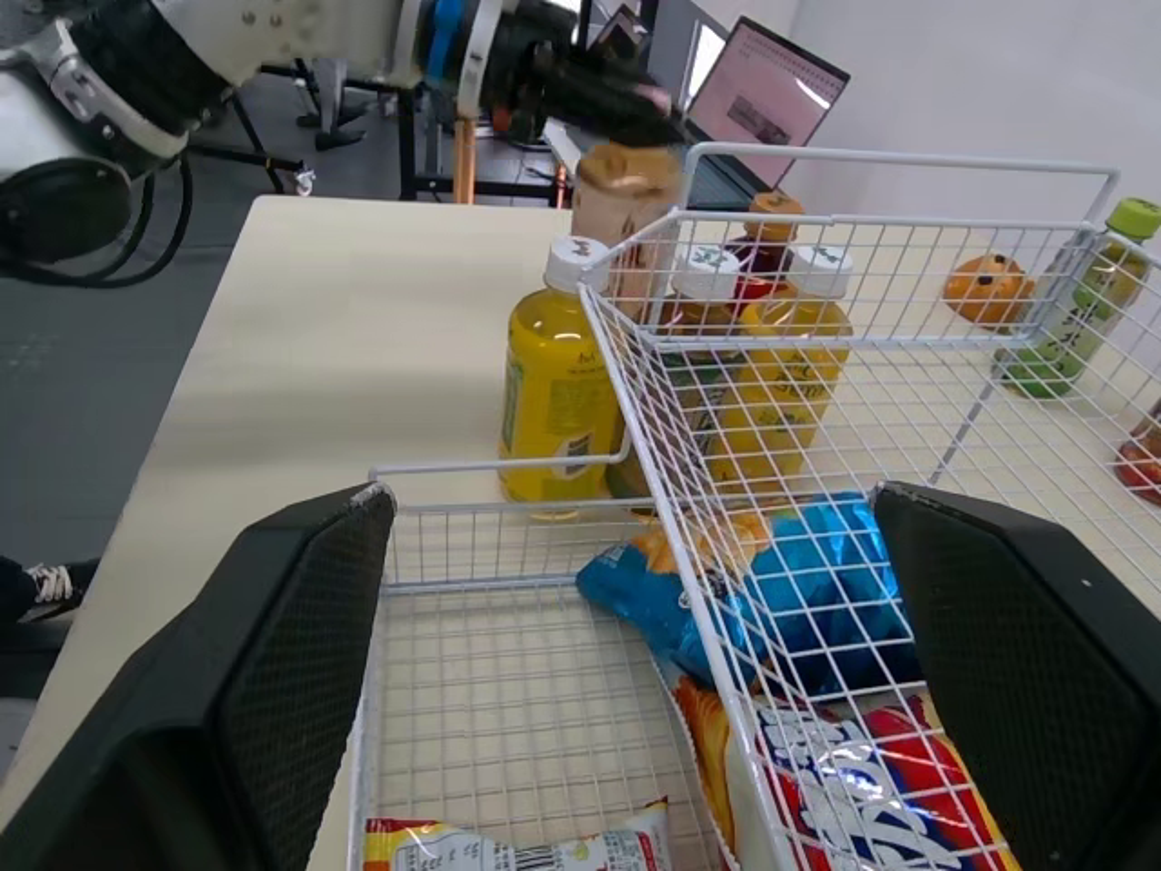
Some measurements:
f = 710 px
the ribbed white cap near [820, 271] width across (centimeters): 2.9
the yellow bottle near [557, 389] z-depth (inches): 13.2
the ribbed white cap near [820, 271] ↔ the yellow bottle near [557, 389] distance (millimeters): 137
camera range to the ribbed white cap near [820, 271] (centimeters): 33.7
